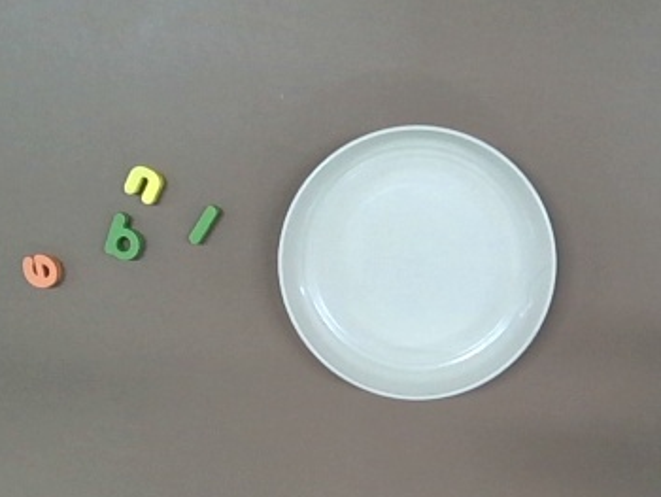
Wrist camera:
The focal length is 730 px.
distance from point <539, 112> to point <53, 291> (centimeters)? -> 38.9 cm.
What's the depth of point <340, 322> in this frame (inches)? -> 21.8 in.
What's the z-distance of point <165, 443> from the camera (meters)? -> 0.597 m.
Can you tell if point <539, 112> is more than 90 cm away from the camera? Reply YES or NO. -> NO.
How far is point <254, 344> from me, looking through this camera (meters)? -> 0.574 m.
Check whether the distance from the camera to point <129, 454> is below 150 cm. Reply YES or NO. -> YES.
